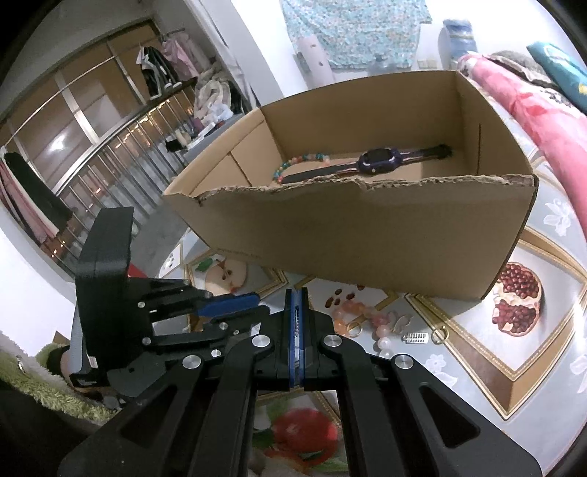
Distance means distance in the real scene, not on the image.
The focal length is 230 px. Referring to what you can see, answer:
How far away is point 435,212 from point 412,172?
0.595 ft

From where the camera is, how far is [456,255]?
0.10 m

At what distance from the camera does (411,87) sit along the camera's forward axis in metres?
0.20

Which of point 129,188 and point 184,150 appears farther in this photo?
point 129,188

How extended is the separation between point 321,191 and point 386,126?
0.22m

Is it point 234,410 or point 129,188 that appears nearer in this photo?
point 234,410

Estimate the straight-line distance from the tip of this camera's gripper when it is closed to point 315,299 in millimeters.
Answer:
64

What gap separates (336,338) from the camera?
80 mm

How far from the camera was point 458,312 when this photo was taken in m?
0.13

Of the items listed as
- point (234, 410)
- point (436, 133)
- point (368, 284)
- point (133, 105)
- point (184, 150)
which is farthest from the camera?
point (133, 105)

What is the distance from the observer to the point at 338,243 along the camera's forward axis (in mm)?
140

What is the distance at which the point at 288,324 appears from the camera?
0.289 feet

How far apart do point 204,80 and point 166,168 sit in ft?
3.52

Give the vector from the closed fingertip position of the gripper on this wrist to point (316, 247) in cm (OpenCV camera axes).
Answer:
(1.0, -3.2, 2.8)

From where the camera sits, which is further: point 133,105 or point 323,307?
point 133,105

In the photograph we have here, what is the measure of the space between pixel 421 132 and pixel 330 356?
0.944 feet

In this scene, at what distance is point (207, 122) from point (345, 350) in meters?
1.92

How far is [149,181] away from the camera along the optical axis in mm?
2006

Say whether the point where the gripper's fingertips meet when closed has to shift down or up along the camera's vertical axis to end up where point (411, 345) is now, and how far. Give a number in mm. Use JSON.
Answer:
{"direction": "down", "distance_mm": 37}

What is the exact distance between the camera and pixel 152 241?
1.65 metres

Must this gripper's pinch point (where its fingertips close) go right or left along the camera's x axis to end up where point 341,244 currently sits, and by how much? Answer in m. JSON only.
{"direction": "right", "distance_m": 0.024}

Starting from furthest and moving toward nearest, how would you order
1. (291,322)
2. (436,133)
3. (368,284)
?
(436,133)
(368,284)
(291,322)

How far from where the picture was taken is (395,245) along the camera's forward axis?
0.386 ft

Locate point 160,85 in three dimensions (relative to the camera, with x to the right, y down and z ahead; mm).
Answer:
(-1428, -1589, 1542)

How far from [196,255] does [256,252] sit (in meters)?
0.15

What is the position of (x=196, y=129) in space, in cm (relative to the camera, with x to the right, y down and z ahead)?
(-85.5, -92.2, 154.6)

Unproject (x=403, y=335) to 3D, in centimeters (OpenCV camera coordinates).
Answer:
(7.4, 6.8, 14.0)
